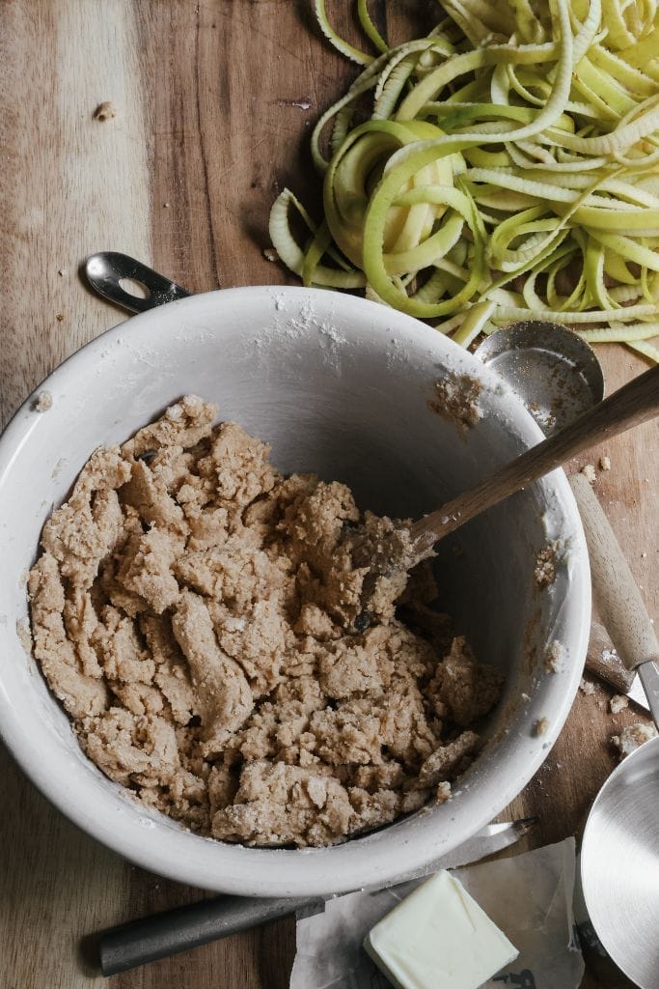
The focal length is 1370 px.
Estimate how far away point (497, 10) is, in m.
0.61
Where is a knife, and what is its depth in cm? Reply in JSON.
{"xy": [256, 912], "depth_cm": 52.3}
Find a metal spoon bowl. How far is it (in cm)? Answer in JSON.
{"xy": [545, 370], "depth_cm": 59.8}
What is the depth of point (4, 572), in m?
0.47
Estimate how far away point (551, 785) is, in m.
0.56
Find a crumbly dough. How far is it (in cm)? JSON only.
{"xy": [246, 642], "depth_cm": 48.9}
